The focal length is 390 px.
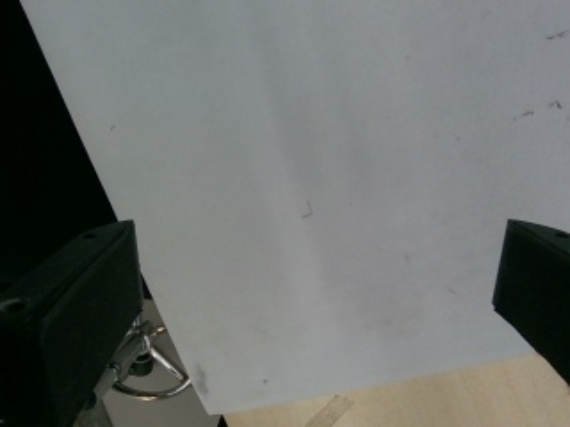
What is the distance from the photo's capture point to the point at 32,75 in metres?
0.208

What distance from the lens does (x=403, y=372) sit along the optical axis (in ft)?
0.675

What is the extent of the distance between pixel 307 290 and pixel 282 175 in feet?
0.203

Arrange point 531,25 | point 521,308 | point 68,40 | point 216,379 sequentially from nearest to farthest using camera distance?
1. point 521,308
2. point 531,25
3. point 68,40
4. point 216,379

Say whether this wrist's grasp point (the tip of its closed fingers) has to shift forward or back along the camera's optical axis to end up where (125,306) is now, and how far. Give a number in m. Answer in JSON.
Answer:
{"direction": "back", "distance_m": 0.023}

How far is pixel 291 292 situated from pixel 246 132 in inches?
3.37

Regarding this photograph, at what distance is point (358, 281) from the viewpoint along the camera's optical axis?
0.197 m

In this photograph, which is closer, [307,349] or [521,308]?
[521,308]

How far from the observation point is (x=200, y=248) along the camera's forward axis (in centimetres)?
20.6

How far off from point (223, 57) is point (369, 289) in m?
0.134

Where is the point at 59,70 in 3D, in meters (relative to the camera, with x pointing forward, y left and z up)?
(0.194, 0.115, 0.073)

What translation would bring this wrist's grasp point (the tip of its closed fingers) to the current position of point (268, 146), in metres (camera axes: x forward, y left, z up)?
(0.075, 0.016, 0.039)

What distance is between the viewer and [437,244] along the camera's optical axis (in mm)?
187

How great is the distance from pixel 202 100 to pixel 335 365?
0.155 meters

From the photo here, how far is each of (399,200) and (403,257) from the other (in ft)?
0.094

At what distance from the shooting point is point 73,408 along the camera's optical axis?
0.220 ft

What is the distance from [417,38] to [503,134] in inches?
2.22

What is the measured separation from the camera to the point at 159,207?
0.204 meters

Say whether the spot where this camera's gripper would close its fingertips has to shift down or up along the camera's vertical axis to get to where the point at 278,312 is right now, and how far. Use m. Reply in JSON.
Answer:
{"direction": "down", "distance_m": 0.047}

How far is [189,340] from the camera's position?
0.725ft

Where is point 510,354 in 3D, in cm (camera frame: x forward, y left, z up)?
(19.4, -11.3, -7.1)

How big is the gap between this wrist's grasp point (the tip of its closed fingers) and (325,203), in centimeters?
7.9

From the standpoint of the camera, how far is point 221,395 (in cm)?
22.7

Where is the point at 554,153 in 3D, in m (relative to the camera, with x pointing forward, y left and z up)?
(0.170, -0.118, 0.026)

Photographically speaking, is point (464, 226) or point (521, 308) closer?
point (521, 308)

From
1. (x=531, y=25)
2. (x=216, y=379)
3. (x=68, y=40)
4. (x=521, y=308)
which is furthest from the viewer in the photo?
(x=216, y=379)
